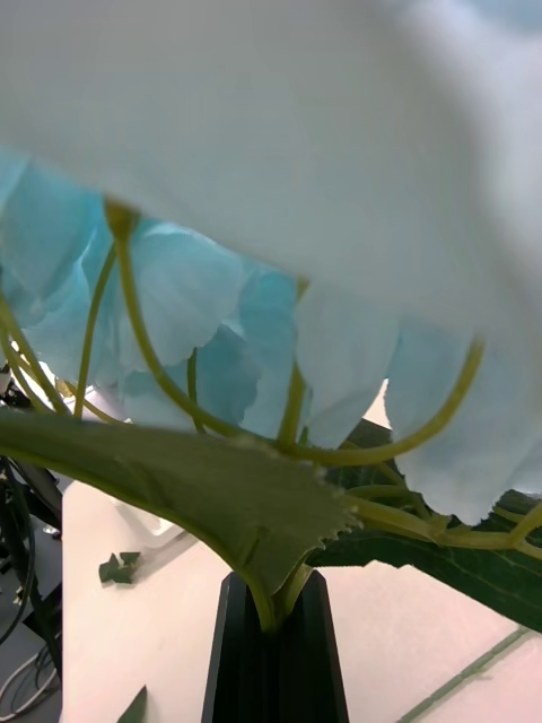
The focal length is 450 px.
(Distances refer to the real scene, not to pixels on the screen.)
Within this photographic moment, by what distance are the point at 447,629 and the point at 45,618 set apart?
1.453m

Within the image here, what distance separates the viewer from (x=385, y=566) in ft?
1.636

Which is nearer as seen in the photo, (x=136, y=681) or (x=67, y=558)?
(x=136, y=681)

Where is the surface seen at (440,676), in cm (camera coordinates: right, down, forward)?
(15.7, 28.0, 39.2)

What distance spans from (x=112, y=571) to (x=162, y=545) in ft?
0.319

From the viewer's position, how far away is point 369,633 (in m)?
0.450

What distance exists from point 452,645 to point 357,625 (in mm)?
96

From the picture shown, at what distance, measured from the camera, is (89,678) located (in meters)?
0.559

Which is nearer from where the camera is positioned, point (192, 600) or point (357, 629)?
point (357, 629)

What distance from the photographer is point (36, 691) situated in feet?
5.056

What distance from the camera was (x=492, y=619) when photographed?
40.9 centimetres

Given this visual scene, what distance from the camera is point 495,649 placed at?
390 millimetres

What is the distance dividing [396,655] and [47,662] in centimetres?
172.4

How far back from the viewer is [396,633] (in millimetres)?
438

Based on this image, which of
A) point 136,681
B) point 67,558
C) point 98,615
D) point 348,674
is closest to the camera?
point 348,674

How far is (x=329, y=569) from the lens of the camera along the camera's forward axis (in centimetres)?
53.1

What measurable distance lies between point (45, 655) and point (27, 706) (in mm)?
159

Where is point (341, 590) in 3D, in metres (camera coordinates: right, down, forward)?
(0.087, 0.259, 0.503)

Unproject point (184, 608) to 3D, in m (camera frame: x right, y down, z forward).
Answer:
(-0.107, 0.325, 0.583)

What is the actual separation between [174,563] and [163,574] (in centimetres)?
2.2

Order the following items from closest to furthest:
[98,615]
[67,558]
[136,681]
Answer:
[136,681], [98,615], [67,558]

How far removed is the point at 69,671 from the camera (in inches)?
22.93

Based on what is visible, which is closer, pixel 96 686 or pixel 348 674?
pixel 348 674
